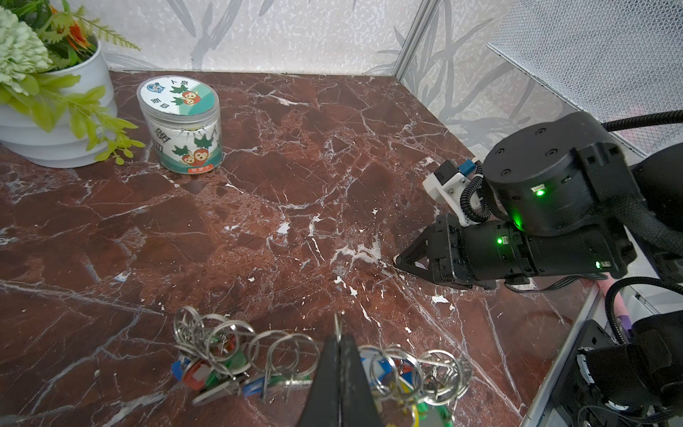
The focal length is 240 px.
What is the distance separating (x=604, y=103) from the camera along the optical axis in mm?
472

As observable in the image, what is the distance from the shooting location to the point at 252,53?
0.539 m

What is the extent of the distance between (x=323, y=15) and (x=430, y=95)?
0.391m

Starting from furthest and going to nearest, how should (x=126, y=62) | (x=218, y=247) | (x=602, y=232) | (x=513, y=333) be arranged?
(x=126, y=62) > (x=513, y=333) > (x=218, y=247) > (x=602, y=232)

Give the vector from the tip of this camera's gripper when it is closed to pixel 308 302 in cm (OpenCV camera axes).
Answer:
(-3.7, 5.0, 19.3)

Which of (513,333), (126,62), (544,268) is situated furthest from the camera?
(126,62)

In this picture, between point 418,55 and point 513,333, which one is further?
point 418,55

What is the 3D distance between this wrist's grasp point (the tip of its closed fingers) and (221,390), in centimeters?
18.9

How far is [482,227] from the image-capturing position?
0.248 metres

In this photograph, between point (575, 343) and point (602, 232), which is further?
point (575, 343)

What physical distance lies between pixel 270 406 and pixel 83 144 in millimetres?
334

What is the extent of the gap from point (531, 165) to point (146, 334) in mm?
346

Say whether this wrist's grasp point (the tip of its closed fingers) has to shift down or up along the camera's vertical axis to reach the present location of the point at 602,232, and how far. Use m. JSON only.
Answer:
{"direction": "up", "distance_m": 0.038}

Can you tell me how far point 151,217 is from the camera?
285 mm

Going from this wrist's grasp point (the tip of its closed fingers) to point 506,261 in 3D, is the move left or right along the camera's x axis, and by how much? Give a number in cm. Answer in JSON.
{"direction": "right", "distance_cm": 15.5}

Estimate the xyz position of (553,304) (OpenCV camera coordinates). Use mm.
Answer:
(372, 149, 418)

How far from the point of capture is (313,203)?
0.375 m

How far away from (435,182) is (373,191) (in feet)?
0.460

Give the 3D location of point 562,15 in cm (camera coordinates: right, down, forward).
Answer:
(45.8, -37.9, 49.3)

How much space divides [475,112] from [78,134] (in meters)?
0.791

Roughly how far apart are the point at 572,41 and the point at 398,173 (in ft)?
1.439

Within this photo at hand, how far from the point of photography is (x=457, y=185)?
29.2 centimetres

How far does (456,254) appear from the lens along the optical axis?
247 mm

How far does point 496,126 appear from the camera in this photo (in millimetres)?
641

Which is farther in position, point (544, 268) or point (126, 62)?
point (126, 62)

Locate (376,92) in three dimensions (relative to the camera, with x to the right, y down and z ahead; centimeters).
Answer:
(10.1, -31.2, 66.8)

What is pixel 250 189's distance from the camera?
0.352m
